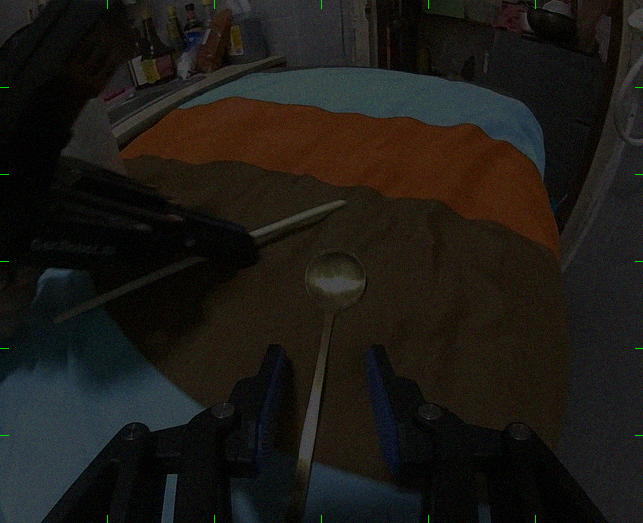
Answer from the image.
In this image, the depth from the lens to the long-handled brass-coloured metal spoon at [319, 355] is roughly 5 inches.
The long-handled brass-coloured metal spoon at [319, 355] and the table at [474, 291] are 3 inches apart.
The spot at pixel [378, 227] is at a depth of 7 inches.
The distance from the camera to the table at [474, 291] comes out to 6 inches.
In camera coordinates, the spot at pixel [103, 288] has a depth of 6 inches.
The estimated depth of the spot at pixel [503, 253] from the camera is 6 inches.
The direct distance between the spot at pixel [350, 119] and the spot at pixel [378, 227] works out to 7 inches.
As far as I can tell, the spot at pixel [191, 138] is 12 inches from the camera.
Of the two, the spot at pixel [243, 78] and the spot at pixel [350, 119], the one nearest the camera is the spot at pixel [350, 119].
